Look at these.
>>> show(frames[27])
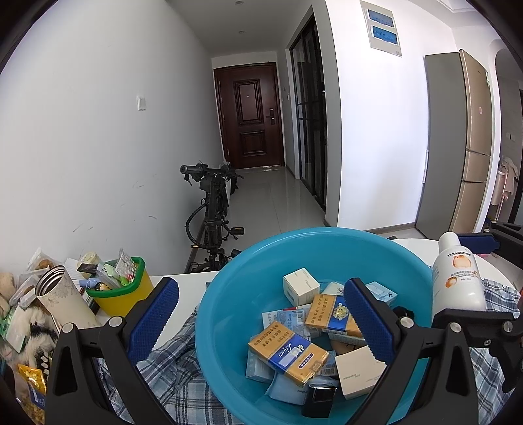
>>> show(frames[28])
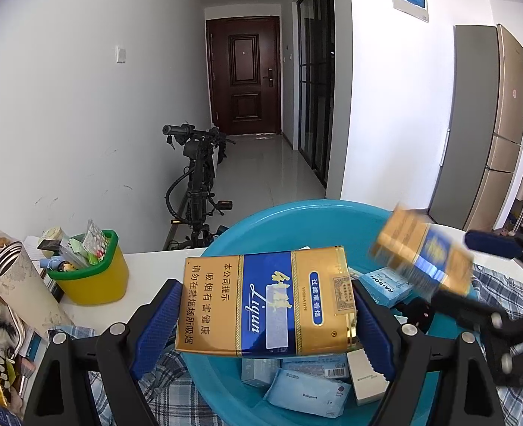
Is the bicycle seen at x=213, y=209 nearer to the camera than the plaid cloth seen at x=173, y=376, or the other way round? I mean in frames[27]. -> plaid cloth
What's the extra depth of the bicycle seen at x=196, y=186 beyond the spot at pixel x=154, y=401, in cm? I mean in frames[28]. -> 81.3
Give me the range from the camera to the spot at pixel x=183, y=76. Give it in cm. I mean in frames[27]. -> 153.5
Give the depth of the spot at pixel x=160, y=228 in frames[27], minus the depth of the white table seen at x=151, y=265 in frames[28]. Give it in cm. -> 76.2
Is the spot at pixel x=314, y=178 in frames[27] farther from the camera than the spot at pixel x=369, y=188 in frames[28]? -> yes
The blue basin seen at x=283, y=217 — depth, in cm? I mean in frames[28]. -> 34.0
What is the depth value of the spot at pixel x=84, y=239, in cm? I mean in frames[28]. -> 27.4
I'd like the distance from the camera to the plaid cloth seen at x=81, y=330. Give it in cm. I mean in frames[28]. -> 22.0
